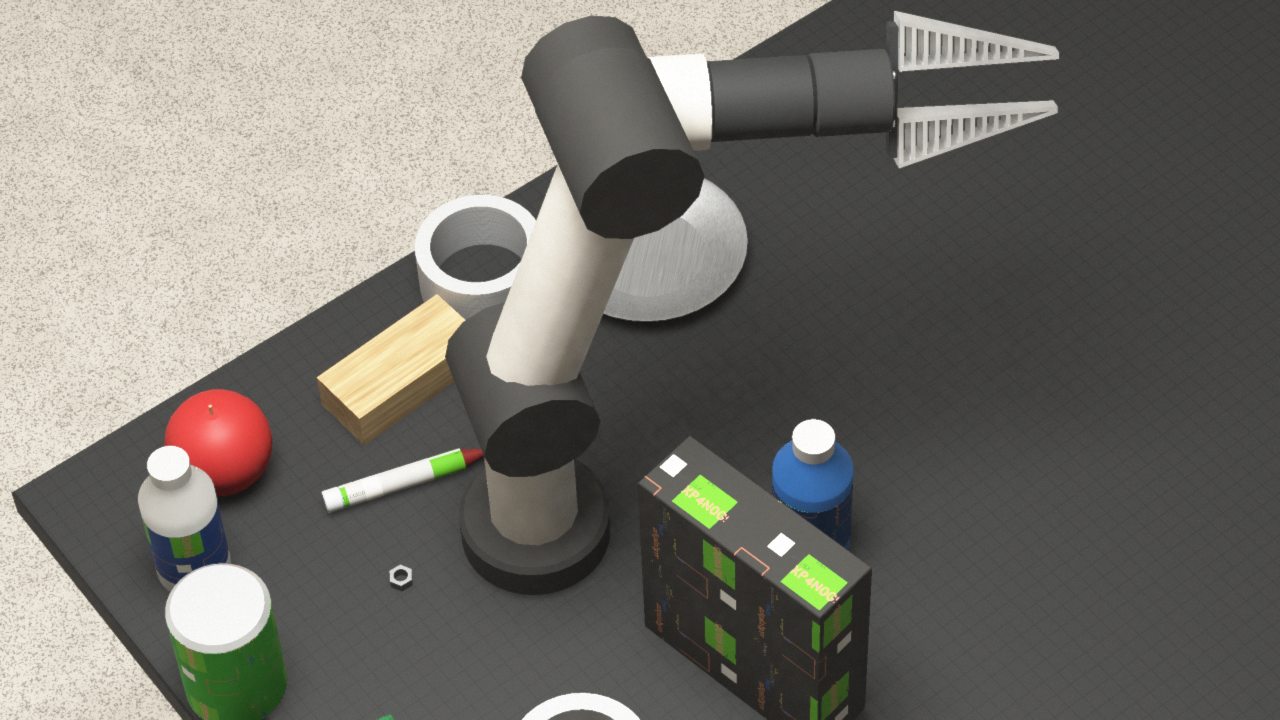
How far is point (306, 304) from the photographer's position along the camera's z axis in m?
3.563

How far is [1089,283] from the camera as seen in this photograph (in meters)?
2.594

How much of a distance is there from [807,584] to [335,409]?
0.479 meters

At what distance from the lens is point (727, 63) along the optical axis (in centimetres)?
221.7

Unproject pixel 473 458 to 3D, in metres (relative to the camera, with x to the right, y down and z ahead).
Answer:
(-0.126, 0.074, 2.497)

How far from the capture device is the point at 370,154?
3687mm

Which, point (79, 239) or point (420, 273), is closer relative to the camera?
point (420, 273)

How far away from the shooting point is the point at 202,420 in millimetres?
2449

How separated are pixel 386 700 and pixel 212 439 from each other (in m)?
0.236

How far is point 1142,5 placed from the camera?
108.94 inches

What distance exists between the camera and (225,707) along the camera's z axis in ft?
7.707

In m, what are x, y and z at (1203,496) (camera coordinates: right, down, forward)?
(0.422, 0.102, 2.471)

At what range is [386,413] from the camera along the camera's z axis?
99.01 inches

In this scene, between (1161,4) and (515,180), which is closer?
(1161,4)

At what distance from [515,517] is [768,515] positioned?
230mm

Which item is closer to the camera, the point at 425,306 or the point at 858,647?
the point at 858,647

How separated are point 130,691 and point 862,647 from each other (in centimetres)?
119.4
